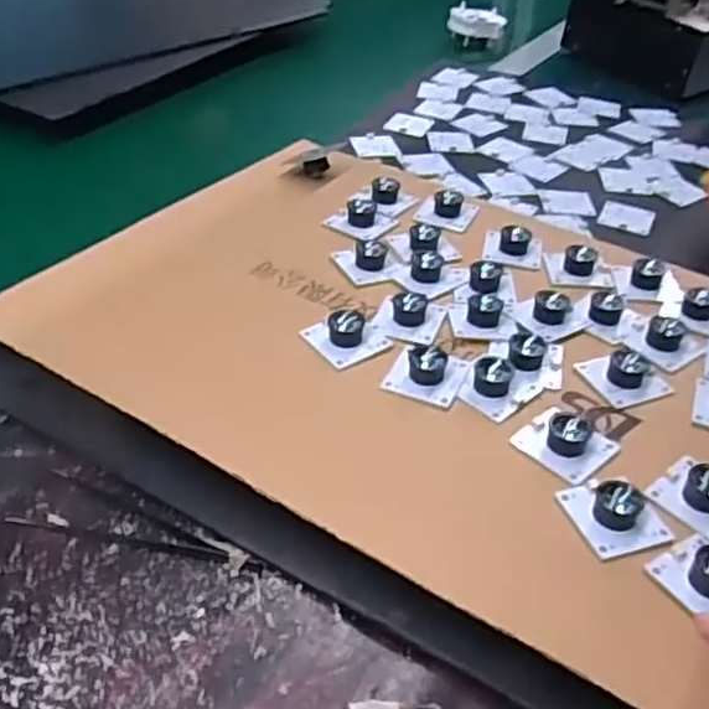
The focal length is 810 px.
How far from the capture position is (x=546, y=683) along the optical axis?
34.3 centimetres

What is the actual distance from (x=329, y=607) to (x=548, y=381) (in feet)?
0.63

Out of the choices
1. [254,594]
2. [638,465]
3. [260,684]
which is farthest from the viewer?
[638,465]

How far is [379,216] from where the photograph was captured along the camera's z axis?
2.048ft

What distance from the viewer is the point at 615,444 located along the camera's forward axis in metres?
0.44

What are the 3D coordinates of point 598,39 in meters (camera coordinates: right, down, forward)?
(0.290, -0.376, 1.005)

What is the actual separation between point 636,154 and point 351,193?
1.073ft

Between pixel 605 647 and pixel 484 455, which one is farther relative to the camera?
pixel 484 455

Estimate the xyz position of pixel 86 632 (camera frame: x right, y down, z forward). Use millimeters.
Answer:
(-124, 128, 363)

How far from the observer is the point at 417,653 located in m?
0.37

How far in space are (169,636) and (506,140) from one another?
0.61m

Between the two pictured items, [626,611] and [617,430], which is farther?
[617,430]

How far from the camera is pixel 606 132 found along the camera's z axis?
852 mm

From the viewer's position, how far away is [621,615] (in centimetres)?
39.2

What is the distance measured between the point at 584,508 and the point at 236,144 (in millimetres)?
930

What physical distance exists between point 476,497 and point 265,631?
5.54 inches

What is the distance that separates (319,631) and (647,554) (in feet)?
0.53

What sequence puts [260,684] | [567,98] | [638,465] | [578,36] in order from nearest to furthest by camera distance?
[260,684], [638,465], [567,98], [578,36]

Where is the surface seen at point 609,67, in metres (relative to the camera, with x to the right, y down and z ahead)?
(0.305, -0.343, 1.007)

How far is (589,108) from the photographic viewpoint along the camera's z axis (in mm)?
901

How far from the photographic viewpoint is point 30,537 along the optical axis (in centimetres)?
40.1

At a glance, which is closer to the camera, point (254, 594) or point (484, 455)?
point (254, 594)

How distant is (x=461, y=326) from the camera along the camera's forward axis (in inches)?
20.41
